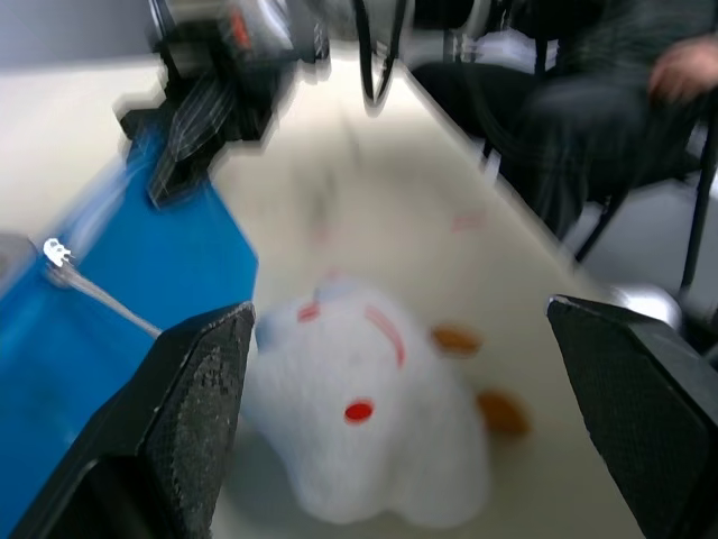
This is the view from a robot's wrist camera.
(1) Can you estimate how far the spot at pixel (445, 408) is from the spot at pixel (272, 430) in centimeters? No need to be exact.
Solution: Roughly 6 centimetres.
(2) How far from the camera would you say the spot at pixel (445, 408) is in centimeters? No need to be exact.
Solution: Roughly 15 centimetres.
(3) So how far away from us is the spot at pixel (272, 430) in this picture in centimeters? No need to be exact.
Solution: Roughly 14 centimetres.
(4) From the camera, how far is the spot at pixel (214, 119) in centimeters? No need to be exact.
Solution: Roughly 19 centimetres.
